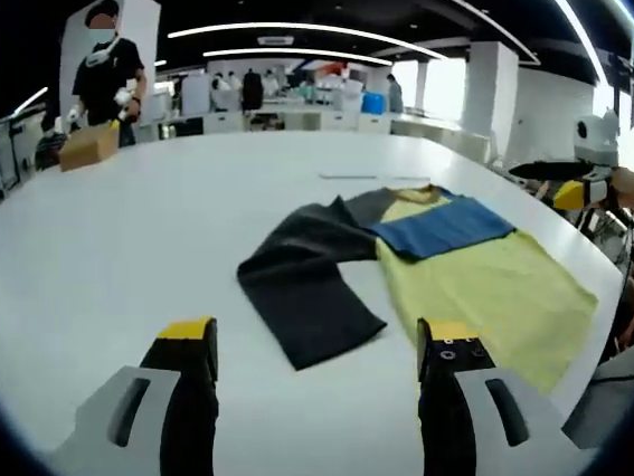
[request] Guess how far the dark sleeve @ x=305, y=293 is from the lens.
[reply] Looks like 22.3 cm.
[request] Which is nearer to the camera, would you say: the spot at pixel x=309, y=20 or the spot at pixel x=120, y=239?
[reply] The spot at pixel x=120, y=239 is the nearer one.
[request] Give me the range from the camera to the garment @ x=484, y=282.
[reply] It's roughly 24.2 cm from the lens.
